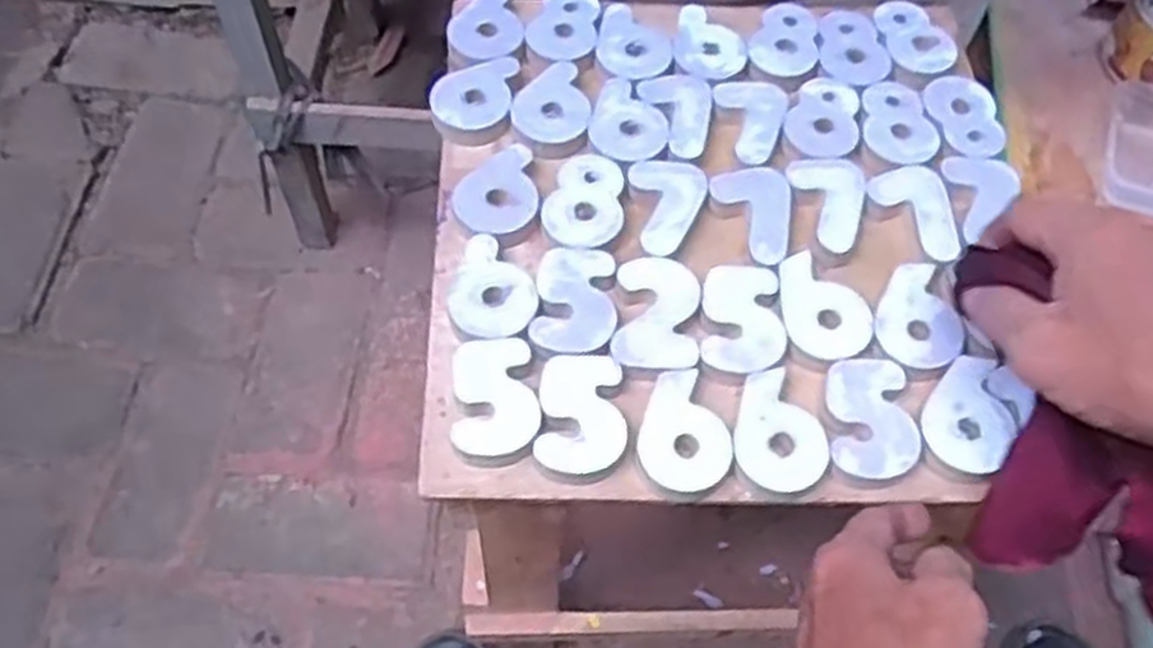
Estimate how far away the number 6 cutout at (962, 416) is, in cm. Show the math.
Edges: (968, 356), (968, 475)
Physical span: about 5.8 cm
Apparent span = 475 - 356 = 119 px
Focal length: about 970 px
Depth = focal length * physical span / apparent span = 970 * 5.8 / 119 = 47.3 cm
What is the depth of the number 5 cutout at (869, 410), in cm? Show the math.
Edges: (873, 358), (873, 480)
Physical span: about 6.0 cm
Apparent span = 480 - 358 = 122 px
Depth = focal length * physical span / apparent span = 970 * 6.0 / 122 = 47.7 cm
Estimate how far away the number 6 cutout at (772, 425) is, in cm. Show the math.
Edges: (781, 367), (781, 494)
Physical span: about 6.1 cm
Apparent span = 494 - 367 = 127 px
Depth = focal length * physical span / apparent span = 970 * 6.1 / 127 = 46.6 cm
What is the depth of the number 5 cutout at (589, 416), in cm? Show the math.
Edges: (580, 355), (580, 477)
Physical span: about 5.9 cm
Apparent span = 477 - 355 = 122 px
Depth = focal length * physical span / apparent span = 970 * 5.9 / 122 = 46.9 cm
